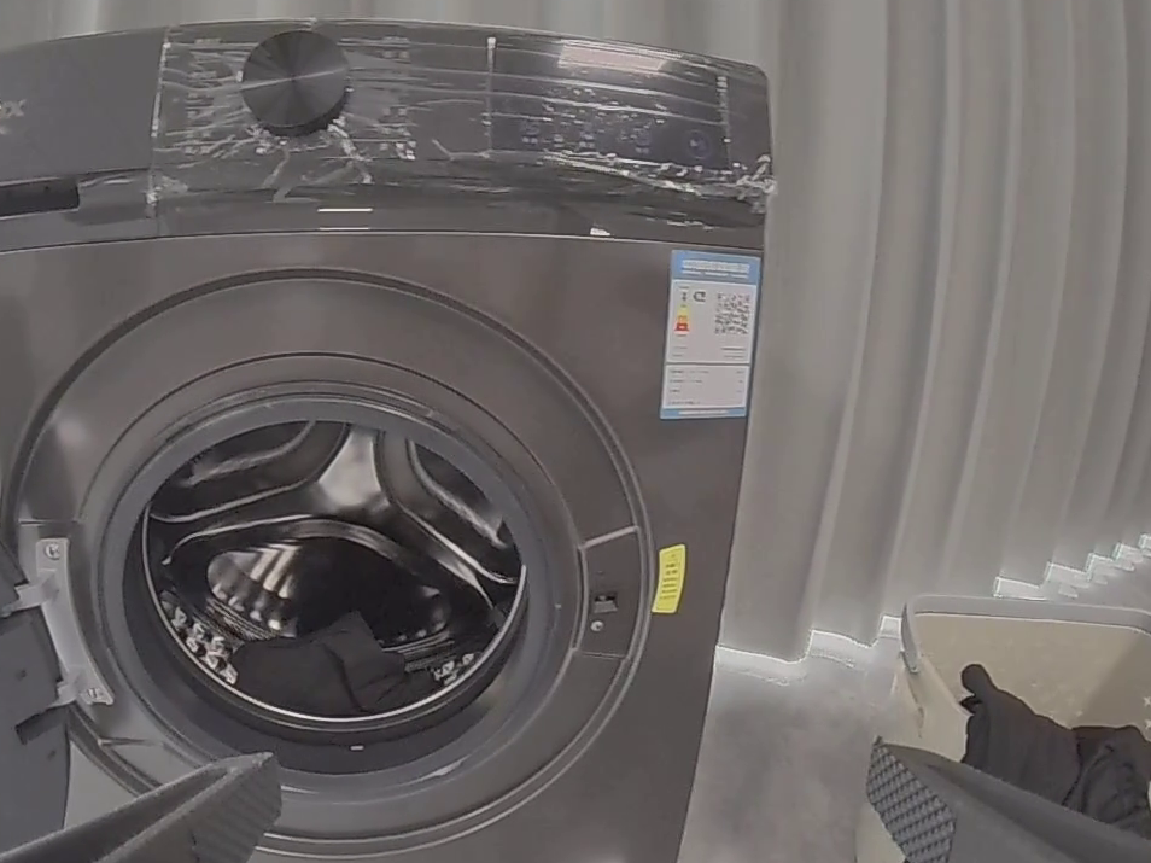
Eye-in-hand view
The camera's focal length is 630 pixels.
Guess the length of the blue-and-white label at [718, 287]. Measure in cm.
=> 11 cm.
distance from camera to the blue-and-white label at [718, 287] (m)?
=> 0.40 m.
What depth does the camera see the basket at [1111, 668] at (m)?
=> 0.63 m.
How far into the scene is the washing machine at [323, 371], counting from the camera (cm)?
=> 36 cm.
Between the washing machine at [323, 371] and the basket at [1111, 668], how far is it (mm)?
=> 962 mm.
